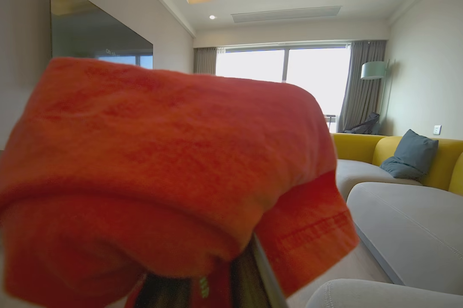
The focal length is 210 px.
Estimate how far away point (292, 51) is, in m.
3.181
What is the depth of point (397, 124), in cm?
231.9
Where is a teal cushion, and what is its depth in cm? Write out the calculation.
Pixel: (409, 164)
Edges: (397, 178), (427, 137)
Span in pixels = sqrt((427 - 397)^2 + (178 - 137)^2) = 51 px
True span: about 31.3 cm
Depth = focal length * true span / span in pixels = 210 * 31.3 / 51 = 128.9 cm
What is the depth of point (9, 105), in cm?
115.9
